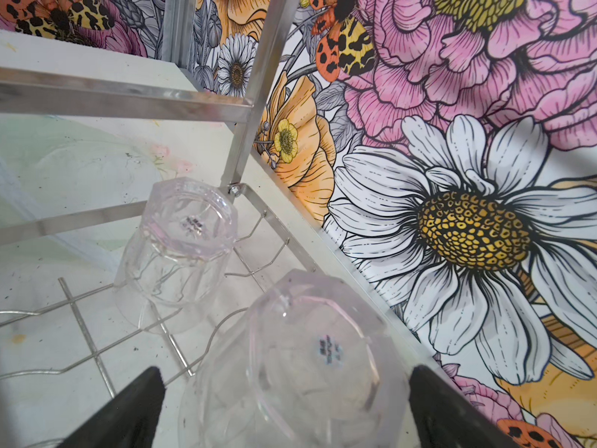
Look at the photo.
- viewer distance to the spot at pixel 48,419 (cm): 14
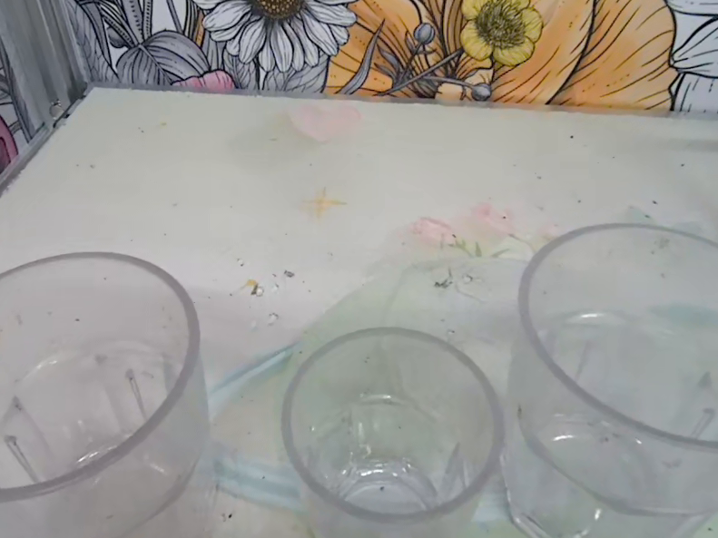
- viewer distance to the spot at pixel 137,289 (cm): 20
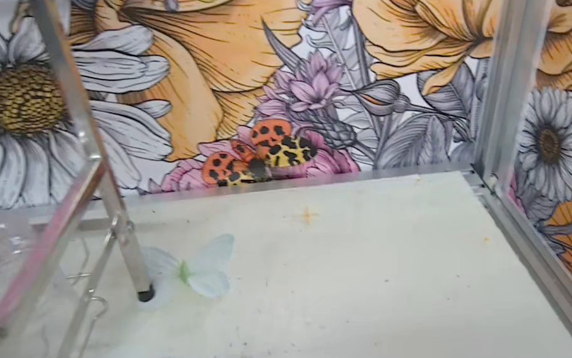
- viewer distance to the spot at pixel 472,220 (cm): 47
